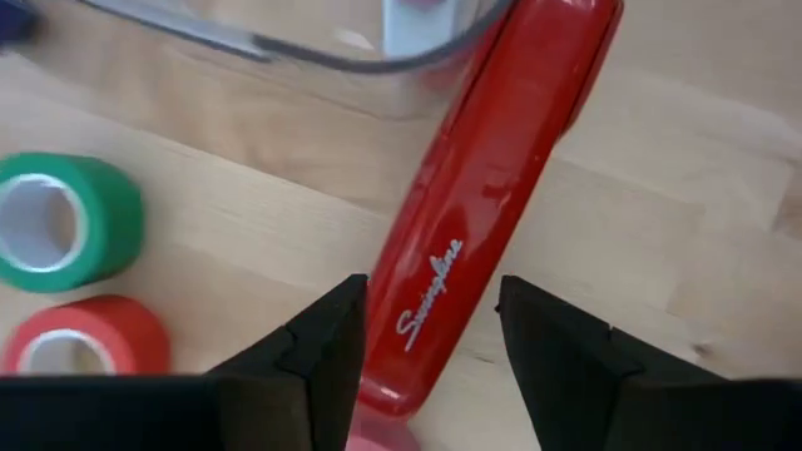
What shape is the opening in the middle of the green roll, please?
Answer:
Round, like a circle.
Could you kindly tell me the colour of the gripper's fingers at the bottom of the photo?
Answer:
Black or very dark.
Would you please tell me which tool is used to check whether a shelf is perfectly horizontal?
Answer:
A spirit level.
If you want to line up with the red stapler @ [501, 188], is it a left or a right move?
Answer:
right
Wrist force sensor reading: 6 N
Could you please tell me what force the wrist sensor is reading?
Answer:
The wrist force sensor is reading 6 N.
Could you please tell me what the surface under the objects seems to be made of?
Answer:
The surface seems to be made of light-coloured wood.
